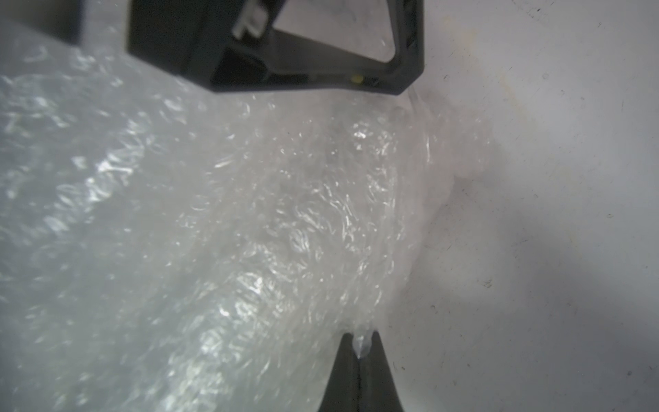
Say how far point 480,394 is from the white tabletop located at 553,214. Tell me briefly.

The white tabletop located at 553,214 lies at a distance from point 480,394 of about 0.112 meters.

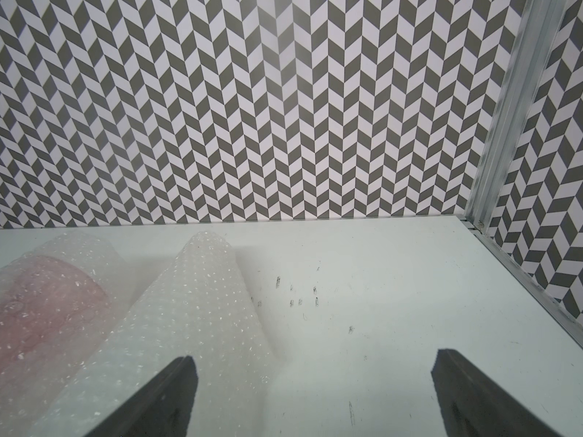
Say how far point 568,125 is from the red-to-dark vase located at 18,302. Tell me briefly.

The red-to-dark vase located at 18,302 lies at a distance from point 568,125 of about 0.648 meters.

